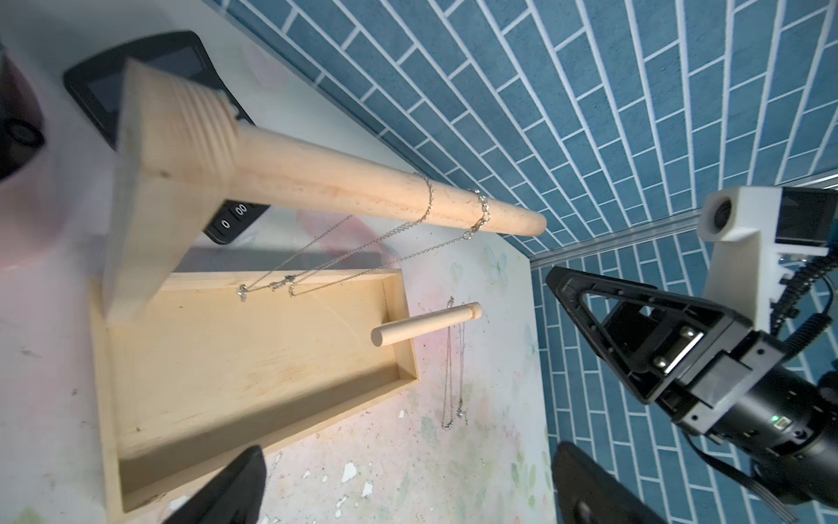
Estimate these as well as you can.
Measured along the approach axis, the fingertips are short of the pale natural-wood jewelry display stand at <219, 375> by 14 centimetres.
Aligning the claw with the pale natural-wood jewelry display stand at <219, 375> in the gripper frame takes 17 centimetres to the left and 10 centimetres down.
